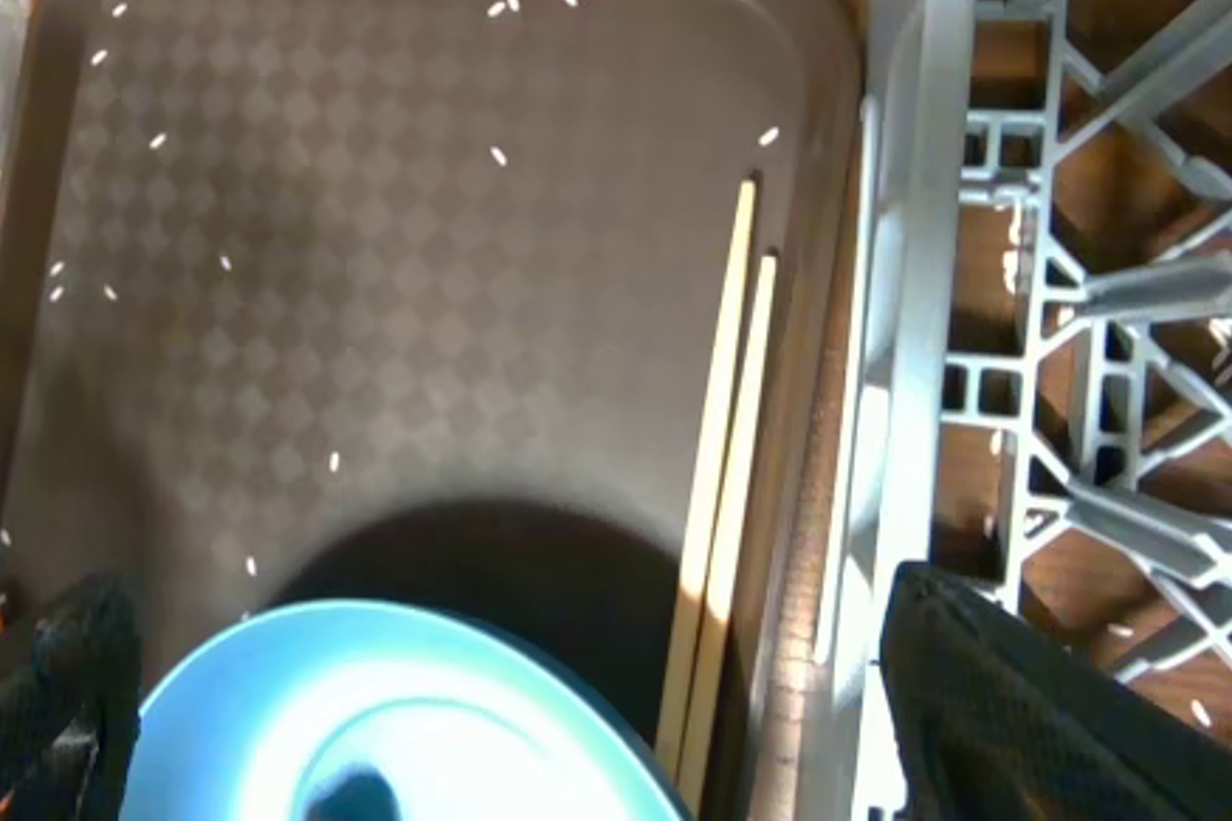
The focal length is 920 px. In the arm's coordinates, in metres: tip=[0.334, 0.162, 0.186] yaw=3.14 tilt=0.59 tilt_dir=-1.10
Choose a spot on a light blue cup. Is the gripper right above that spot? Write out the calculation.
Light blue cup: at (353, 709)
Going straight down, the gripper lands at: (704, 480)
Offset right in the image ≈ -0.113 m
Offset up in the image ≈ -0.077 m
Image right, in the arm's axes = (cos(yaw), sin(yaw)) = (cos(3.14), sin(3.14)) = (-1.000, 0.002)
Image up, in the arm's axes = (-sin(yaw), cos(yaw)) = (-0.002, -1.000)
Move = offset right × image right + offset up × image up = -0.113 × (-1.000, 0.002) + (-0.077) × (-0.002, -1.000) = (0.113, 0.077) m
Goal = tip + move = (0.334, 0.162) + (0.113, 0.077) = (0.447, 0.239) m
Length of the move = √(0.113² + 0.077²) = 0.137 m
Lined up (within 0.02 m)? 0.137 ≥ 0.02, so no
